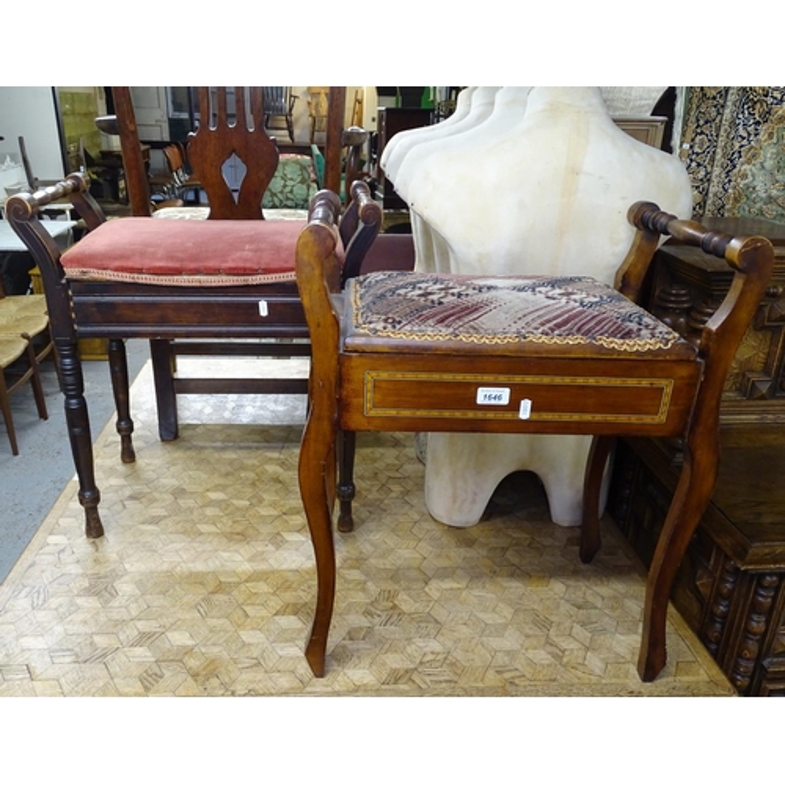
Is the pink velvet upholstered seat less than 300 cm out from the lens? yes
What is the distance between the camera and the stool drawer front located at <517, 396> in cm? The stool drawer front located at <517, 396> sits about 131 cm away.
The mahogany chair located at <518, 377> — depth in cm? Roughly 130 cm.
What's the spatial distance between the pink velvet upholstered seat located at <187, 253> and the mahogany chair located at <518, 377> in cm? About 58 cm, straight-line.
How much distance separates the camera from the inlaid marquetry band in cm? That's 131 cm.
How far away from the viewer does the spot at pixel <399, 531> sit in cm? Depth: 186 cm.
